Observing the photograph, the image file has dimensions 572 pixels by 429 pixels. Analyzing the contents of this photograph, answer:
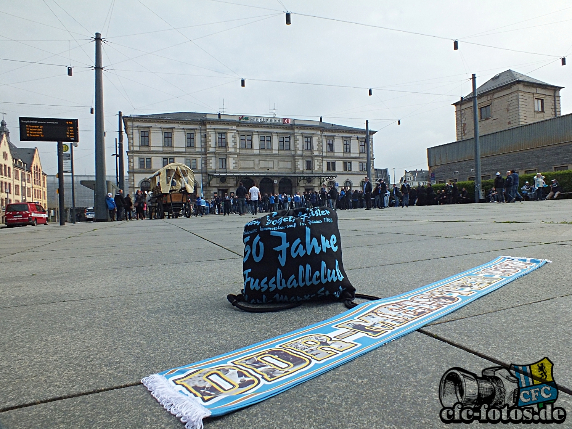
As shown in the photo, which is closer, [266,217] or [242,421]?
[242,421]

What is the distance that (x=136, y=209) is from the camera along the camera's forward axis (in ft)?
79.1

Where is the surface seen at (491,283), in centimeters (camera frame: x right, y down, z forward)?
(133, 45, 248)

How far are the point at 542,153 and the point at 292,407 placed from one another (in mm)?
38218

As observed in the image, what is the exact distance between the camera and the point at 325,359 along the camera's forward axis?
141 centimetres

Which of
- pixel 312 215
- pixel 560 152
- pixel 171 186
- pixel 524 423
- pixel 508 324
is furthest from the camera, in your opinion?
pixel 560 152

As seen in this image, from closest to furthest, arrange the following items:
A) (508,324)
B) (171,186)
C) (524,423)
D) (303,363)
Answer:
(524,423), (303,363), (508,324), (171,186)

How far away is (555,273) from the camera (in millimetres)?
2742

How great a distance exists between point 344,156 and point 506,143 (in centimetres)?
2927

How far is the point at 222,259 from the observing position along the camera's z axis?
13.9 ft

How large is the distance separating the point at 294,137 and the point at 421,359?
5849cm

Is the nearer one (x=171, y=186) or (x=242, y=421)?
(x=242, y=421)

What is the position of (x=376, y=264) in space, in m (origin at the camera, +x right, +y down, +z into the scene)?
(0.84, 0.46, 3.51)

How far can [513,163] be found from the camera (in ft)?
113

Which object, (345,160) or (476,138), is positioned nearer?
(476,138)

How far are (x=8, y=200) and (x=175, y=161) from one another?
29802 millimetres

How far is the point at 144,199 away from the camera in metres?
27.4

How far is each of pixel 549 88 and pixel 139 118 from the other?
5023cm

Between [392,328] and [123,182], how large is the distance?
25.5 meters

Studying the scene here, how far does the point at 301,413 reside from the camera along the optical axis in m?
1.08

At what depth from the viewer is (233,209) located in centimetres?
3253

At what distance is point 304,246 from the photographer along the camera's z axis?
224 centimetres

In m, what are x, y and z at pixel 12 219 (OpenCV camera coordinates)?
(-17.96, 0.30, 25.08)
